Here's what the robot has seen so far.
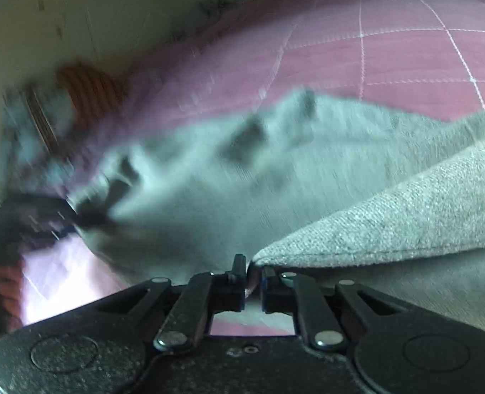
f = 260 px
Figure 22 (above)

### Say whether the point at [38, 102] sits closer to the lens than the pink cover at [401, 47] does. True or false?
false

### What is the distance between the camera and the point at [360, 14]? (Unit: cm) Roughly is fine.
56

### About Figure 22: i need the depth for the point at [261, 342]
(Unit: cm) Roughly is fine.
6

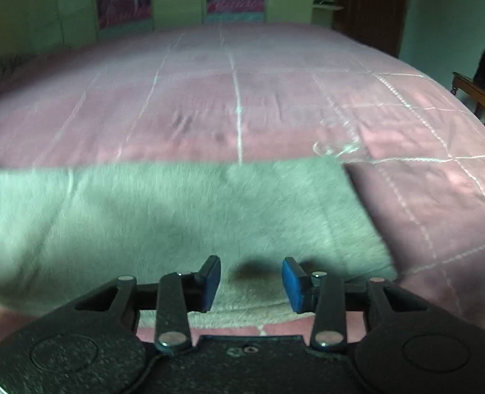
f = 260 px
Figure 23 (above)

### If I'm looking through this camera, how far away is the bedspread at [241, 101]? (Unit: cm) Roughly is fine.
40

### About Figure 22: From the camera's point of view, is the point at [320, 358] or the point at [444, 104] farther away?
point at [444, 104]

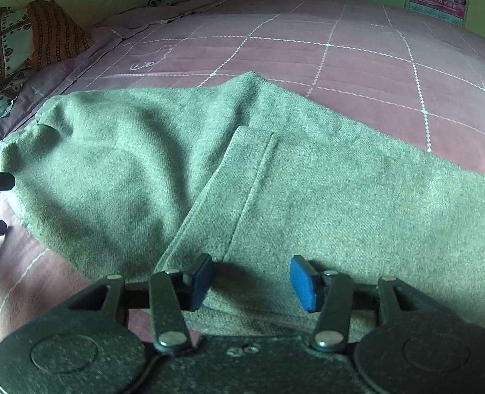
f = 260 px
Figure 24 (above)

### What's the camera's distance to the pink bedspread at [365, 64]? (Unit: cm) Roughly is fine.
36

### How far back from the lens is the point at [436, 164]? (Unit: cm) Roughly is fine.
19

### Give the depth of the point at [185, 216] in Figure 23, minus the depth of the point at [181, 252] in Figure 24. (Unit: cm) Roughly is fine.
5

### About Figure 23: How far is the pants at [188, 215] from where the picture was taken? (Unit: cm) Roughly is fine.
21

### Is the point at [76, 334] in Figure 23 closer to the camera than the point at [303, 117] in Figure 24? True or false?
true

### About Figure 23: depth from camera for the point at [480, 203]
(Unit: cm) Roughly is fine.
22

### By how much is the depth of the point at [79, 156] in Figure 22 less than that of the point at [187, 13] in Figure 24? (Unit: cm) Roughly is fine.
13

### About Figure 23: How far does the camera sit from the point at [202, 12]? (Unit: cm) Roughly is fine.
152

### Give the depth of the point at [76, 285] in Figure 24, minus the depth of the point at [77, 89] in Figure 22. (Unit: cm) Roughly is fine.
-48

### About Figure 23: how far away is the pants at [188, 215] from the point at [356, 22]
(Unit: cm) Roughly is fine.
259

